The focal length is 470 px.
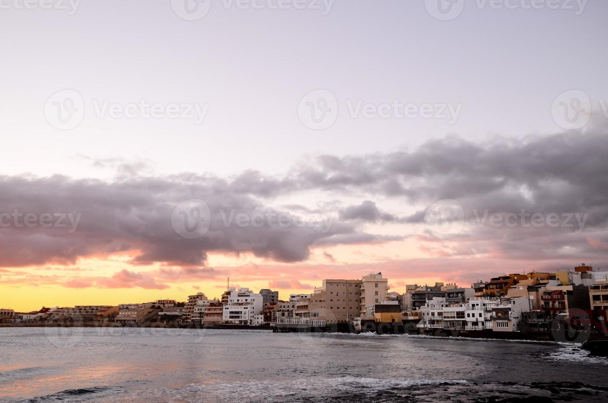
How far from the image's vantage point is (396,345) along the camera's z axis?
76562 millimetres

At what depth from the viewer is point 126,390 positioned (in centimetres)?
3173

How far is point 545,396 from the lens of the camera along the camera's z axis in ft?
92.6

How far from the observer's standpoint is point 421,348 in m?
69.1

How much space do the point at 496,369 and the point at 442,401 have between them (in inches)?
718

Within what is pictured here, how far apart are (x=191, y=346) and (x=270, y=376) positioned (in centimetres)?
4444

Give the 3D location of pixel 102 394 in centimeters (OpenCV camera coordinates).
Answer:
(-1305, 1252, 3023)

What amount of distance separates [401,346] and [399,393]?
47719 millimetres

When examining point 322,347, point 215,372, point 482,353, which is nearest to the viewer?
point 215,372

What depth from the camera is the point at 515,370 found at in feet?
133

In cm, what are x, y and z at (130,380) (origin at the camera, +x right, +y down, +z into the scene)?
(-1347, 1395, 3625)

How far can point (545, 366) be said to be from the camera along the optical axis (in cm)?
4369

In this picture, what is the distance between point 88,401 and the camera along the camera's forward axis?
28.0m

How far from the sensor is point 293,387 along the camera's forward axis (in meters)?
32.3

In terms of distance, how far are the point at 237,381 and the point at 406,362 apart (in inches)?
816

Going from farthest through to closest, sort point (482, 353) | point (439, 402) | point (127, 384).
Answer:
point (482, 353)
point (127, 384)
point (439, 402)

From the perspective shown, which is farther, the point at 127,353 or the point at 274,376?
the point at 127,353

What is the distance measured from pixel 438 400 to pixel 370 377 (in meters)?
11.0

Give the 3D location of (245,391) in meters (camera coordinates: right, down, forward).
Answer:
(-3.85, 12.59, 30.88)

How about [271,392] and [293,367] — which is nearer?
[271,392]

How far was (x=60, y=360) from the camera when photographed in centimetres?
5303

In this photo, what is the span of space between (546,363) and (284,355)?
30.2 m

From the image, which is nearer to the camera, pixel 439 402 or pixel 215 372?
pixel 439 402
